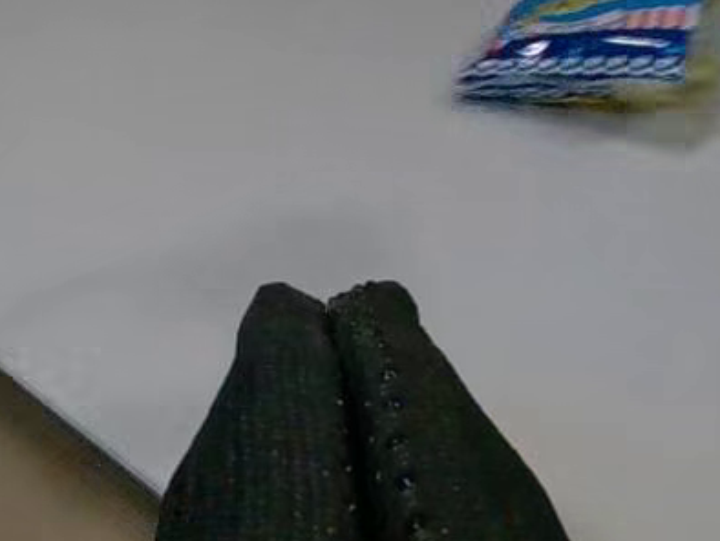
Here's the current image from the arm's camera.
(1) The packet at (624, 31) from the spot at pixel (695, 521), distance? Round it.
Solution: 19 cm
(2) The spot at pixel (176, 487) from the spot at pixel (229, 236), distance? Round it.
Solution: 16 cm
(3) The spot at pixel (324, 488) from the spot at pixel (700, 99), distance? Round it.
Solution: 31 cm
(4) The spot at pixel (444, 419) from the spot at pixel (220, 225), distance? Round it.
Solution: 17 cm
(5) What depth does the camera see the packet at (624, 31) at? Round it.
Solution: 29 cm
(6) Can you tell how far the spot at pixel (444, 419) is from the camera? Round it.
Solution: 7 cm
